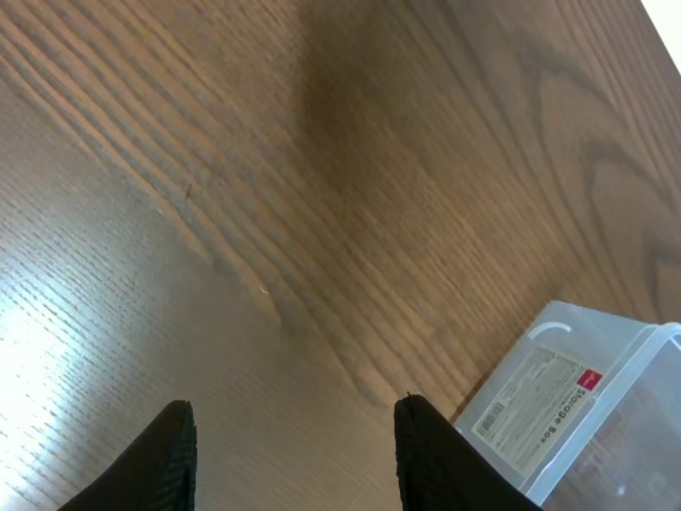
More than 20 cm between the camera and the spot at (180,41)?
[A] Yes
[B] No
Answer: [A] Yes
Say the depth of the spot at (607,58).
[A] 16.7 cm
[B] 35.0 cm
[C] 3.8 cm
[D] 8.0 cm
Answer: [B] 35.0 cm
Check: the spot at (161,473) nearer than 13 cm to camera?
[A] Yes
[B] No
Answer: [A] Yes
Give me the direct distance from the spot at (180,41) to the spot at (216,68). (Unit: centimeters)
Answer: 2.3 cm.
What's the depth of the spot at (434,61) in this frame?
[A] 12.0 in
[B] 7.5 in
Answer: [A] 12.0 in
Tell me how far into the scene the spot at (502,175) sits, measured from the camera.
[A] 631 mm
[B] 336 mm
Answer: [B] 336 mm
